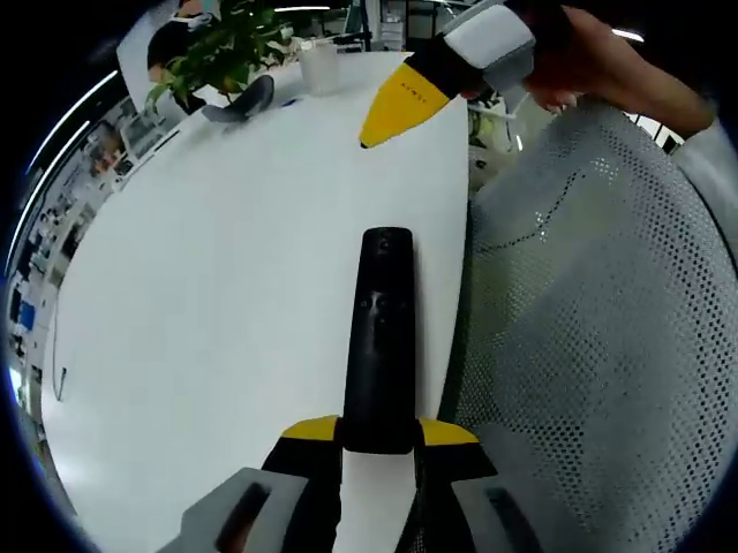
The distance from the camera to the remote at (379,340) is 12.2 centimetres.
From where the picture was taken, the tabletop at (208,254) is about 19.8 centimetres away.
Seen from the camera, the spot at (477,353) lies at a depth of 16.4 centimetres.
The spot at (180,248) is at a depth of 20.7 centimetres.
